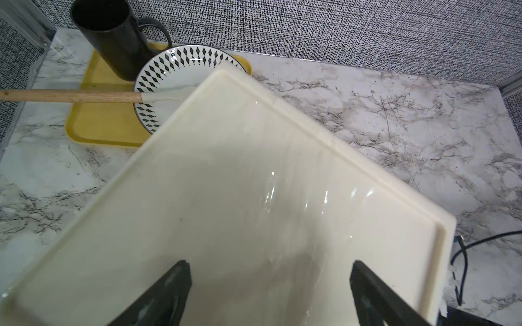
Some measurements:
wrist cam up-down from the tool axis to the patterned white plate seen at x=183, y=65 - Up by 9 centimeters
end effector approach distance the patterned white plate seen at x=183, y=65 - 34 centimeters
in-hand camera vertical offset from the tool axis to the black mug seen at x=106, y=21 - Up by 15 centimeters
left or right from the fingertips to the patterned white plate seen at x=183, y=65 - Left
TCP delta to the yellow tray seen at x=98, y=124 - Left by 29 centimeters, up by 1 centimeter and forward by 25 centimeters
the black mug seen at x=106, y=21 depth along approach from the gripper tips - 31 centimeters
lateral correction for the black mug seen at x=106, y=21 - Left
